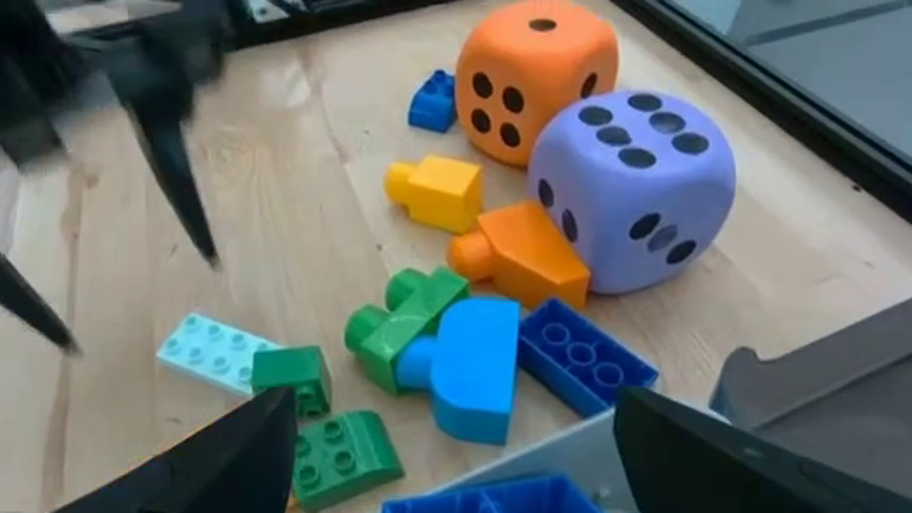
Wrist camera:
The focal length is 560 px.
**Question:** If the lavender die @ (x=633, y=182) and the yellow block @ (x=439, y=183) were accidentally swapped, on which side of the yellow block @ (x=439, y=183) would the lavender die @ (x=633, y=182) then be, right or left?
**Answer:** Left

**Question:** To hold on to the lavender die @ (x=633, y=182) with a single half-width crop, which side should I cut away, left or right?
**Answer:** Left

